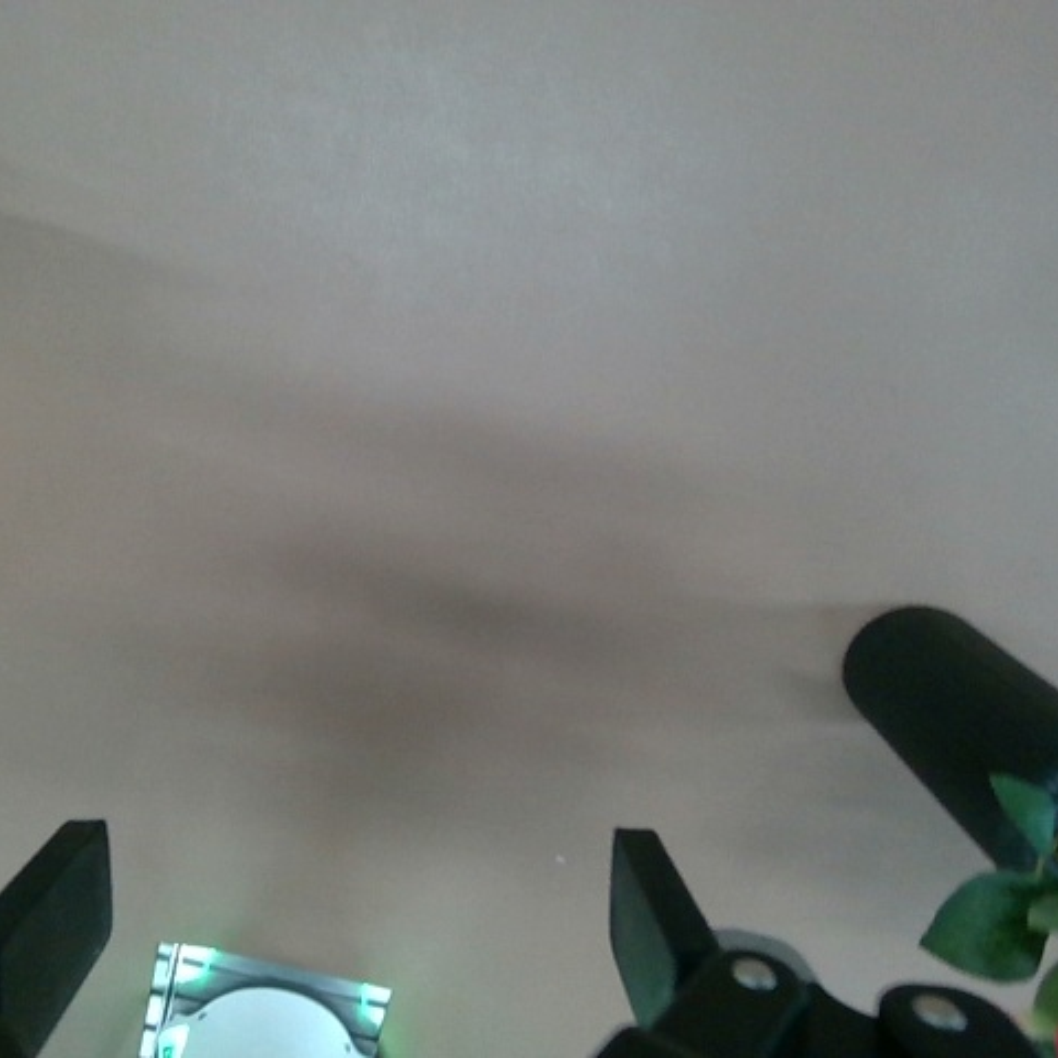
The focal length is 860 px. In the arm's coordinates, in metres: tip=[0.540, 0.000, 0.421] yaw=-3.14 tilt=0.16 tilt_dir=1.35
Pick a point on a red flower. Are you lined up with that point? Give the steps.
Red flower: at (1037, 918)
Going straight down, the gripper lands at: (424, 449)
Gap right in the image ≈ 0.261 m
Gap up in the image ≈ -0.149 m
Image right, in the arm's axes = (cos(yaw), sin(yaw)) = (cos(-3.14), sin(-3.14)) = (-1.000, -0.002)
Image up, in the arm's axes = (-sin(yaw), cos(yaw)) = (0.002, -1.000)
Move = gap right * image right + gap up * image up = 0.261 * (-1.000, -0.002) + (-0.149) * (0.002, -1.000) = (-0.261, 0.148) m
New position = tip + move = (0.540, 0.000) + (-0.261, 0.148) = (0.279, 0.148) m
Length of the move = sqrt((-0.261)^2 + 0.148^2) = 0.300 m
Lined up (within 0.02 m)? 0.300 >= 0.02, so no
